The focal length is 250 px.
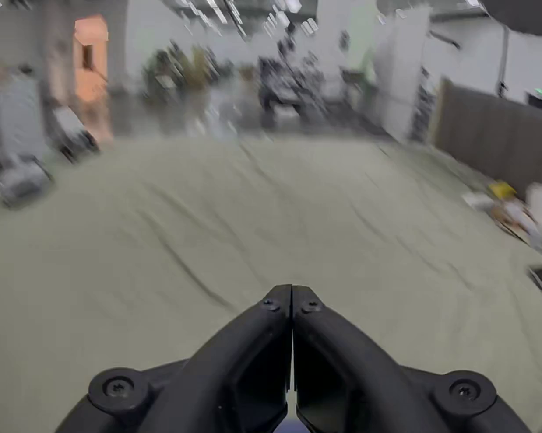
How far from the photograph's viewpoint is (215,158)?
777 mm

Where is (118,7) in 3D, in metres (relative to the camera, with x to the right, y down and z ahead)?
(-4.230, -5.159, 4.063)

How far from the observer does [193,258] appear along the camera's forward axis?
40.5 centimetres

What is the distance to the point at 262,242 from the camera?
1.484 feet

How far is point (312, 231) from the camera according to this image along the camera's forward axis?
489mm

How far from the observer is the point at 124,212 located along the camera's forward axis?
1.610 feet

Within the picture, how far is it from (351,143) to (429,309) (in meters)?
0.855

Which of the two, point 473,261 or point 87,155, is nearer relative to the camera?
point 473,261

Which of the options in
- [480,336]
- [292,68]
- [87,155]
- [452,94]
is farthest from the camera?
[292,68]

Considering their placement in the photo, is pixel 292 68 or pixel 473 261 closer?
pixel 473 261

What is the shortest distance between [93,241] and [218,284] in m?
0.267

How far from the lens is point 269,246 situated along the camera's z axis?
44.4cm

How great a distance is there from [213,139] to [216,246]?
2.104 ft

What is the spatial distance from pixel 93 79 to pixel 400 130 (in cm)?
737.8

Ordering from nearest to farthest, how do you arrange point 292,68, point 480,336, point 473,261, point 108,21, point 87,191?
1. point 480,336
2. point 473,261
3. point 87,191
4. point 292,68
5. point 108,21

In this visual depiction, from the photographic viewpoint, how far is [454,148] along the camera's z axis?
0.933 metres

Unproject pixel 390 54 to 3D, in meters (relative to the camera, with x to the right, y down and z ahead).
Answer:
(1.683, -2.279, 2.724)

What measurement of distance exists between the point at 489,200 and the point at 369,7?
12.764 ft

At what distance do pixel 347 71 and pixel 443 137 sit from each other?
2958 mm

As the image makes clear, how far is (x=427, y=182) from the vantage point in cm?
70.9

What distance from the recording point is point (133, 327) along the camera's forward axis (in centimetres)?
28.2

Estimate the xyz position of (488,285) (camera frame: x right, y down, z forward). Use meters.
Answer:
(0.404, 0.151, 0.341)
